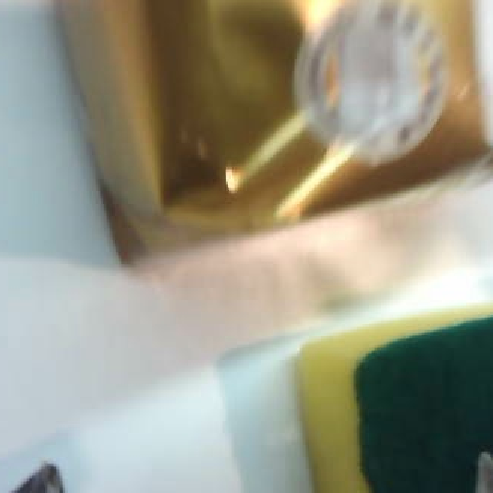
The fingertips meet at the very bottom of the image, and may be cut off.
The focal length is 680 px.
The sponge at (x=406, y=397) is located 6.1 centimeters from the end effector's fingertips.
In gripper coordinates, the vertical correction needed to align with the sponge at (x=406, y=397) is 2.9 centimeters down.
